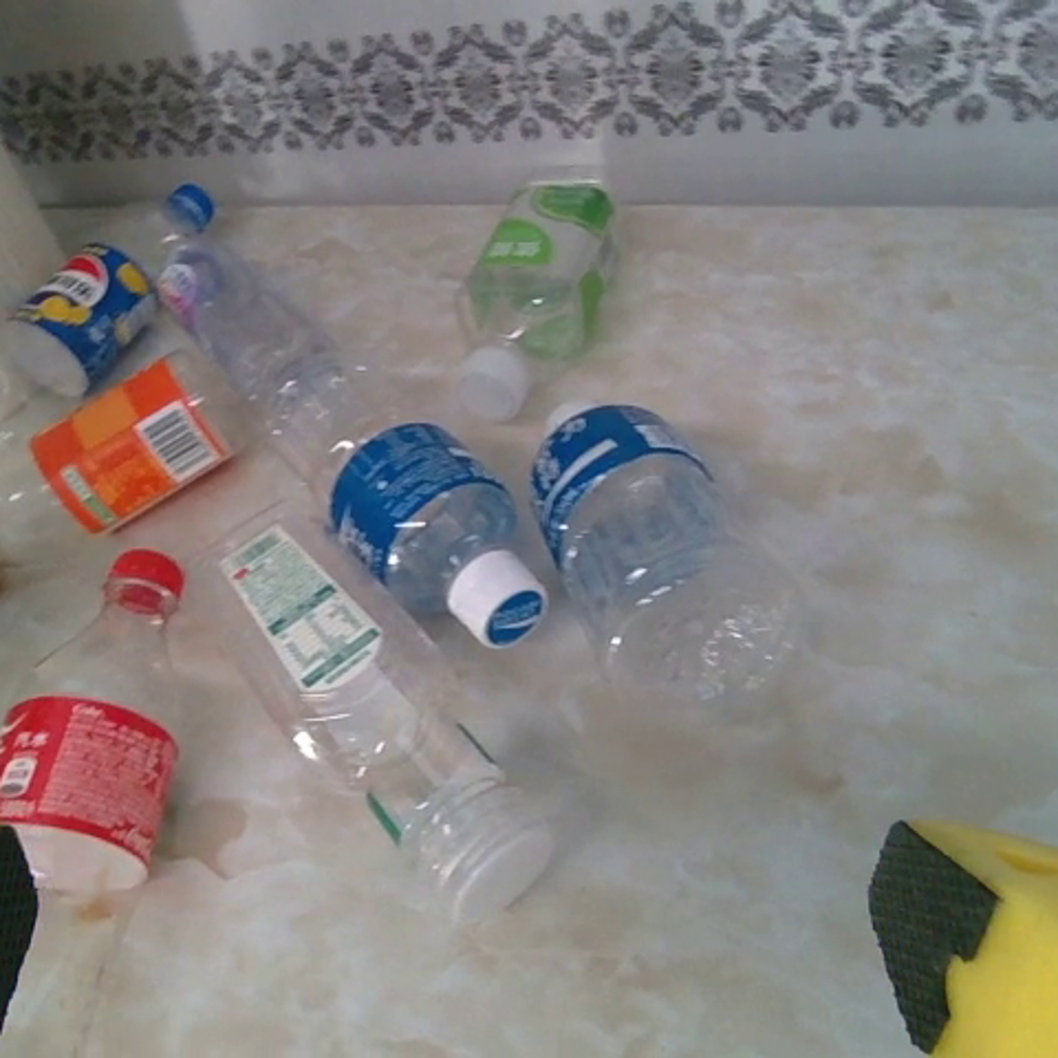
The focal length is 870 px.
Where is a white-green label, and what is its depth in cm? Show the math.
Position in the image: (325, 638)
Edge pixels: (266, 635), (336, 582)
Apparent size = √((336 - 266)² + (635 - 582)²) = 88 px
Physical size ≈ 3.0 cm
Distance = focal length · physical size / apparent size = 870 · 3.0 / 88 = 29.7 cm
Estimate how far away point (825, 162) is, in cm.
47.9
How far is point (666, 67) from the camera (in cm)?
47.6
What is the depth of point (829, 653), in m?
0.31
